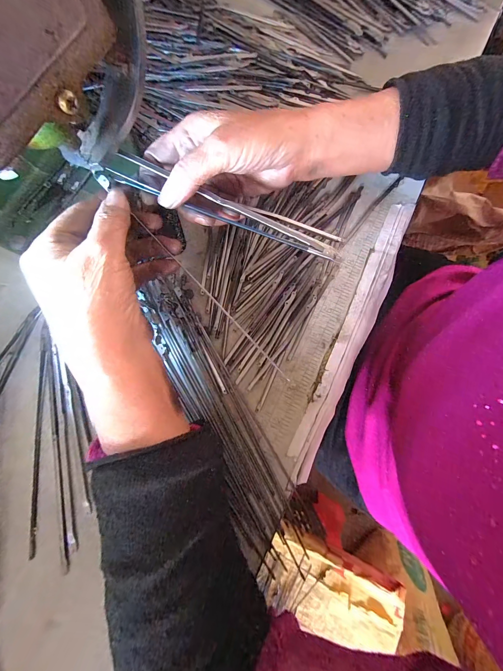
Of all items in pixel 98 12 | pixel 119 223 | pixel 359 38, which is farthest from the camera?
pixel 359 38

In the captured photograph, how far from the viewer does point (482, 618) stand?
130 millimetres

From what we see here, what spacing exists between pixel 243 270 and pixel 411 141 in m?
0.19

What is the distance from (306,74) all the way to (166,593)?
0.42 meters

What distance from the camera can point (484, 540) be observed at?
0.498ft

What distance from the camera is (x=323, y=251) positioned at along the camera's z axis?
0.20 meters

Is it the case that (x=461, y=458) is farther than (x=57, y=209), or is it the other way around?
(x=57, y=209)

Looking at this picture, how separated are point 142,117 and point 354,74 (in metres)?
0.23

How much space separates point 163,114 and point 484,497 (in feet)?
1.31

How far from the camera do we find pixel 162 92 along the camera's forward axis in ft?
0.91

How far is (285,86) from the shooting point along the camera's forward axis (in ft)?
0.88

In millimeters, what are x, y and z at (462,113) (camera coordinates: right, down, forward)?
(174, -184, 202)

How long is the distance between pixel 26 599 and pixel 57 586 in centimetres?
2.0

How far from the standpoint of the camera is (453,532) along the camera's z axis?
0.16 m

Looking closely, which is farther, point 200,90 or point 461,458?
point 200,90

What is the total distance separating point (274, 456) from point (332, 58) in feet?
1.33

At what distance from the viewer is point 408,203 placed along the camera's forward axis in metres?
0.25

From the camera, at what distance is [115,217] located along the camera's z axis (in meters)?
0.18

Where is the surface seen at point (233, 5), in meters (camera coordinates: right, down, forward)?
(-0.020, -0.381, 0.286)

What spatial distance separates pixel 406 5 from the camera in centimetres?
26.4

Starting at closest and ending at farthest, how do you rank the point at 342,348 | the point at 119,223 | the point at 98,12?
the point at 98,12 → the point at 119,223 → the point at 342,348

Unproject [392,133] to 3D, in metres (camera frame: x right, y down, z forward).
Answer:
(0.111, -0.159, 0.198)
